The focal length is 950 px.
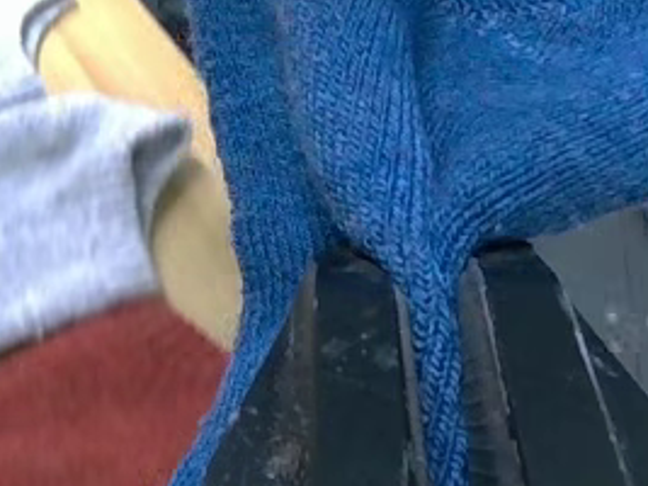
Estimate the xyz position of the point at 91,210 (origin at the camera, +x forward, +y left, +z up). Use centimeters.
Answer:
(27.8, 6.8, 1.0)

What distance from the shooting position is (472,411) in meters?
0.076

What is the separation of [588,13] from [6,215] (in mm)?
213

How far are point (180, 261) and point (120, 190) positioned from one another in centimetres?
2.8

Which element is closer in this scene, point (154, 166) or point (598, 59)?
point (598, 59)

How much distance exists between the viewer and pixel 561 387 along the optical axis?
73 millimetres

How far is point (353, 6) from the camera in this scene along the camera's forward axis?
0.103 meters

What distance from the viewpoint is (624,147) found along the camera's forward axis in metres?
0.093

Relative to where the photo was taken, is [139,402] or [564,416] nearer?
[564,416]

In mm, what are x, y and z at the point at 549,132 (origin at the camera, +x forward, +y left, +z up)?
(95, -23, 11)

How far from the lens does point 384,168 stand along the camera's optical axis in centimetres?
9.2

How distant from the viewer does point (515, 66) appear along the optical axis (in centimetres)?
10.6

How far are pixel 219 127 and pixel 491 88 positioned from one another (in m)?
0.034

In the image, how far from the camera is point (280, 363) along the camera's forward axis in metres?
0.079

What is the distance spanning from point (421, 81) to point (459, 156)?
1.4 centimetres

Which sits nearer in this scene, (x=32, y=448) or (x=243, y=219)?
(x=243, y=219)

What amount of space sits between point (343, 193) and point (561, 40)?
0.113ft

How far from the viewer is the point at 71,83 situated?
327mm

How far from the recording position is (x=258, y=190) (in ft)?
0.363

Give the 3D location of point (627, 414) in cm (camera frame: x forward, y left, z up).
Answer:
(7.2, -2.3, -1.3)

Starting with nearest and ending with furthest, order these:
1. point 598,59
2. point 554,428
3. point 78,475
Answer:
point 554,428 < point 598,59 < point 78,475

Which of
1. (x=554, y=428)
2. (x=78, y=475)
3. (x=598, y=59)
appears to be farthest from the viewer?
(x=78, y=475)

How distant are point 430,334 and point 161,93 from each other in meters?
0.262
